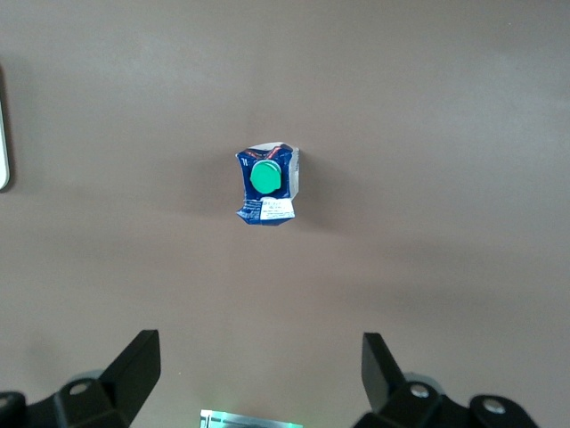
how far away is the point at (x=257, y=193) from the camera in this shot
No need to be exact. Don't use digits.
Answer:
thirty-six centimetres
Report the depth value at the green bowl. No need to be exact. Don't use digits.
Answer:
not found
